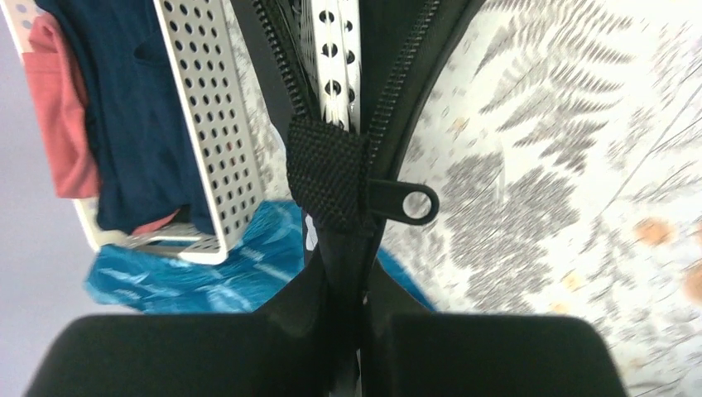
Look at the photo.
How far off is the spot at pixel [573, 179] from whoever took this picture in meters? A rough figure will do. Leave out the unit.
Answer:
0.27
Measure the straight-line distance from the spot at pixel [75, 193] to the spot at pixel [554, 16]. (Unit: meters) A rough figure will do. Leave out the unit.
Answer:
0.48
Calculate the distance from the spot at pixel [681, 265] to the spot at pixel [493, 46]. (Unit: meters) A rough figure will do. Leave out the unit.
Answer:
0.21
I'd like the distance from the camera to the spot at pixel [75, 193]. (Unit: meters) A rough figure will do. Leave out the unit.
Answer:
0.38
